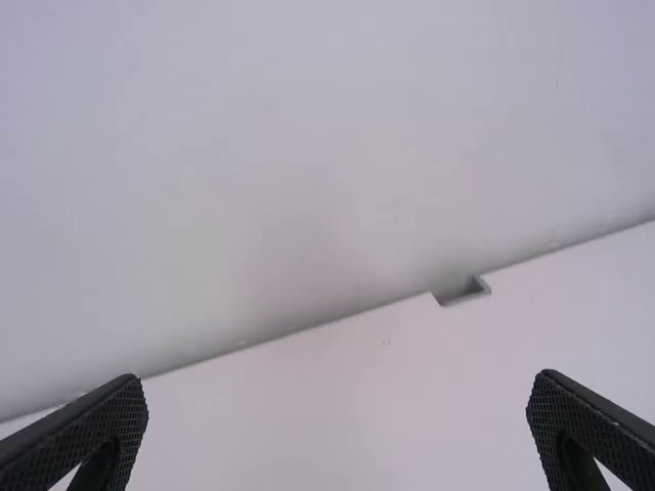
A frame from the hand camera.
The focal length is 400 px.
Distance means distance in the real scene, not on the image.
Distance (pixel (215, 237), pixel (143, 346)): 0.17 meters
pixel (215, 237)/pixel (192, 154) farther from lens: pixel (215, 237)
dist pixel (353, 180) to pixel (162, 89): 0.19 meters
true distance pixel (543, 213) to pixel (158, 351): 0.50 meters
pixel (158, 351) distance from viewpoint: 0.48 meters
